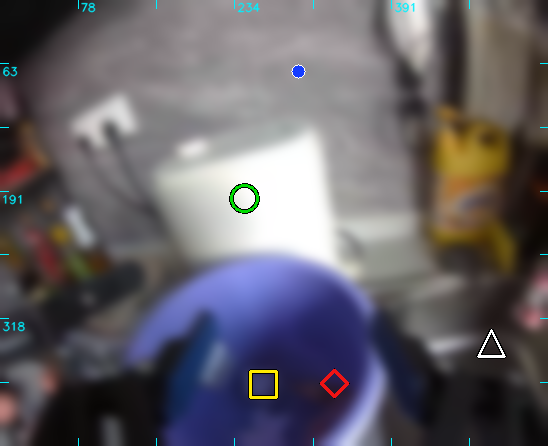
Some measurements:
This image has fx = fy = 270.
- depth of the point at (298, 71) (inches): 15.3
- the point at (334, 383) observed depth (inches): 9.5
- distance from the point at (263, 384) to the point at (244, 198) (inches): 8.0
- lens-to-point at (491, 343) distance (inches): 14.2
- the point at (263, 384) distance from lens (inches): 10.5
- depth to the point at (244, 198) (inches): 9.9
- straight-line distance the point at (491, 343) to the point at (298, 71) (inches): 23.9
